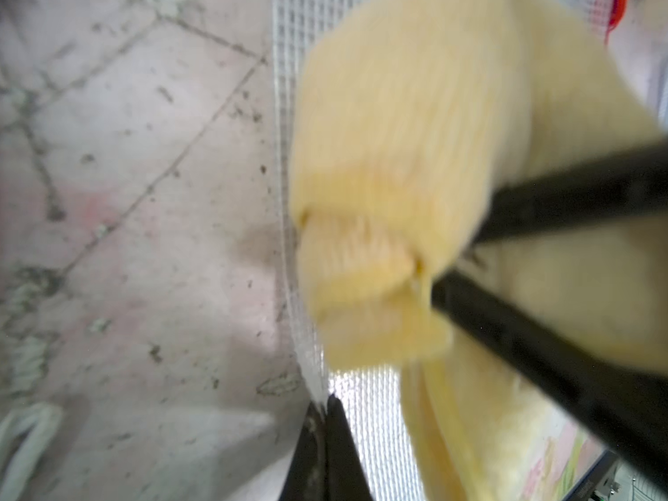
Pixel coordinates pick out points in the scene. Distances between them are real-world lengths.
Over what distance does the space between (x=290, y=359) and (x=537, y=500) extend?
0.272 m

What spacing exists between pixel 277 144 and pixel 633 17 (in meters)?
0.224

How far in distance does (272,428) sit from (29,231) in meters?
0.070

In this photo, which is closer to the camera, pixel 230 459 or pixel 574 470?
pixel 230 459

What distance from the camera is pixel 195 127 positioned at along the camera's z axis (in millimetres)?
60

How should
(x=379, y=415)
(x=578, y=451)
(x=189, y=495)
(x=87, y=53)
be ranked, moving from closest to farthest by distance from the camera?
(x=87, y=53)
(x=189, y=495)
(x=379, y=415)
(x=578, y=451)

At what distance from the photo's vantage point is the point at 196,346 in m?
0.068

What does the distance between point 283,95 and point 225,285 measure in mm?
44

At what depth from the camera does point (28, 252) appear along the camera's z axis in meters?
0.050

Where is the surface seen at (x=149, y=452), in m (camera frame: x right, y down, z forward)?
(-0.042, 0.043, 0.066)

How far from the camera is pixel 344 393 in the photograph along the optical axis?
0.096m

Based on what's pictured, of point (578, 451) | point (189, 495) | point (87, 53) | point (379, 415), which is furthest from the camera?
point (578, 451)

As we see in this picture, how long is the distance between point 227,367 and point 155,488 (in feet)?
0.098

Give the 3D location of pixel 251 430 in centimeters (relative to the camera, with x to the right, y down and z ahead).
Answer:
(-2.3, 4.6, 8.0)

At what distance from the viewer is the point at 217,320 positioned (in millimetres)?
70

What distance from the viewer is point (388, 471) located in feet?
0.389

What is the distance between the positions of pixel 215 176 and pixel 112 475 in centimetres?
6.5

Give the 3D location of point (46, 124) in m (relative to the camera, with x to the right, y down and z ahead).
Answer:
(-0.048, -0.020, 0.048)

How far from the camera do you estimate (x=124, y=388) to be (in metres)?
0.061

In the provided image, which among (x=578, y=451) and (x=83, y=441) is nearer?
(x=83, y=441)

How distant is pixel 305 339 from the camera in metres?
0.085

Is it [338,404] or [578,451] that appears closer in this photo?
[338,404]

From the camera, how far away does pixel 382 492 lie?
11.8cm
